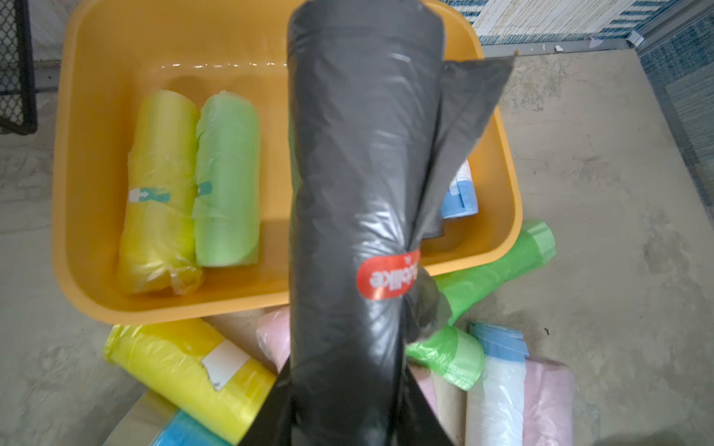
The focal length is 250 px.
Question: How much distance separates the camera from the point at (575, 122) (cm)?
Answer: Its depth is about 34.8 cm.

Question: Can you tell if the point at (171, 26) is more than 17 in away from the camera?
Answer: nope

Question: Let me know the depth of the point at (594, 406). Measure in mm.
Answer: About 271 mm.

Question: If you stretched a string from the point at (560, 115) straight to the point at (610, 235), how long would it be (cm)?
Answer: Best guess: 16.1 cm.

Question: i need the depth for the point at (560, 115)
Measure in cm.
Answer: 34.6 cm from the camera.

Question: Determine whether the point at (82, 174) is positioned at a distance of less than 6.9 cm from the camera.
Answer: nope

